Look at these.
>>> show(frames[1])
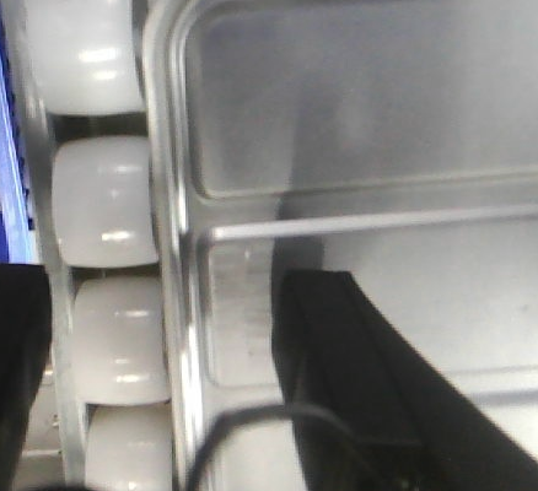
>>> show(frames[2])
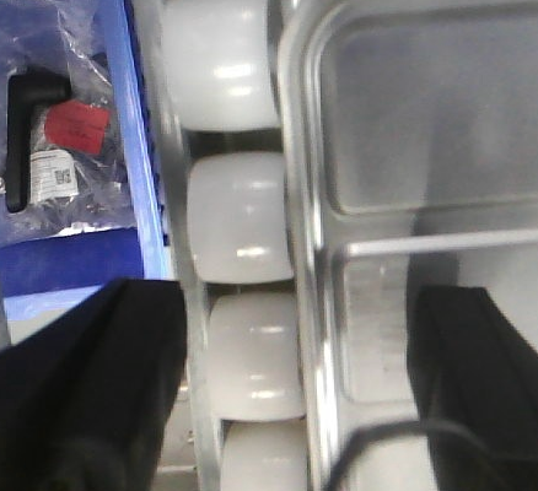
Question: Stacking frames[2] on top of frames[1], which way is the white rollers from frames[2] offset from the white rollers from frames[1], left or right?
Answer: Right

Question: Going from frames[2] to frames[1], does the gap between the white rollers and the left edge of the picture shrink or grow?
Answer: Shrink

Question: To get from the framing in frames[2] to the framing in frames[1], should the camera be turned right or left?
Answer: Right

